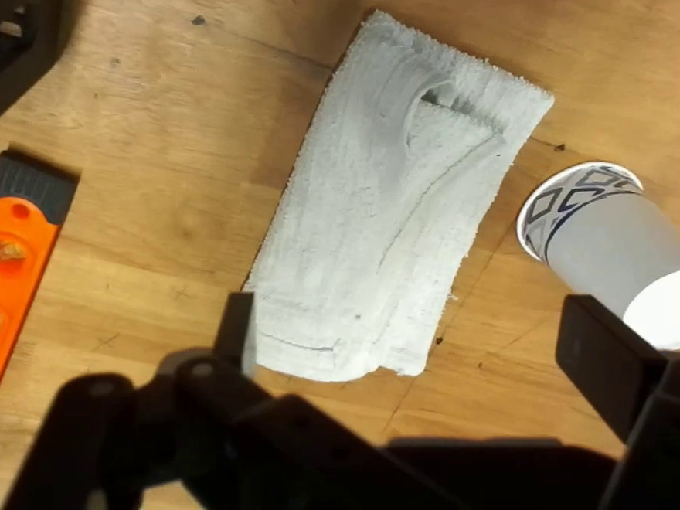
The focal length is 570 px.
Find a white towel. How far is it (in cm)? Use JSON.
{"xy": [425, 118], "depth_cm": 27.5}
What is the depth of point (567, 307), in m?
0.16
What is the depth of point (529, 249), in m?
0.36
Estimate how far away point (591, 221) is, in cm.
30.6
